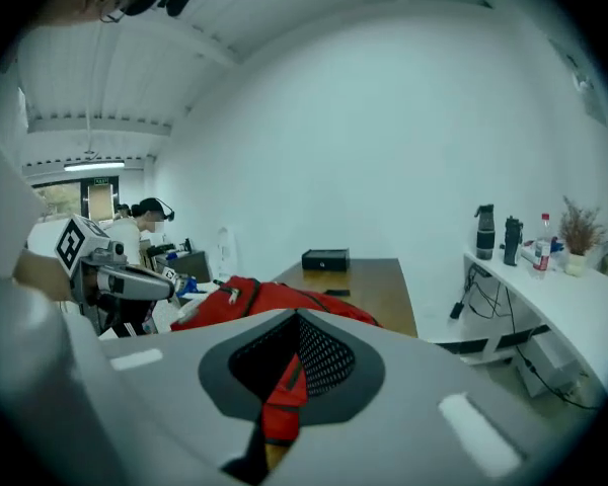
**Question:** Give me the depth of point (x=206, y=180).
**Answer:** Maybe 137.6 centimeters.

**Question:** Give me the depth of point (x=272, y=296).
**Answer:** Maybe 33.1 centimeters.

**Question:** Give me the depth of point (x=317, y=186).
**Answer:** Maybe 91.1 centimeters.

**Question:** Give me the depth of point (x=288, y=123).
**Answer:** Maybe 89.1 centimeters.

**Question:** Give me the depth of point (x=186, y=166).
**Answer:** Maybe 153.7 centimeters.

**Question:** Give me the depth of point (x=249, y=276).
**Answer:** Maybe 130.5 centimeters.

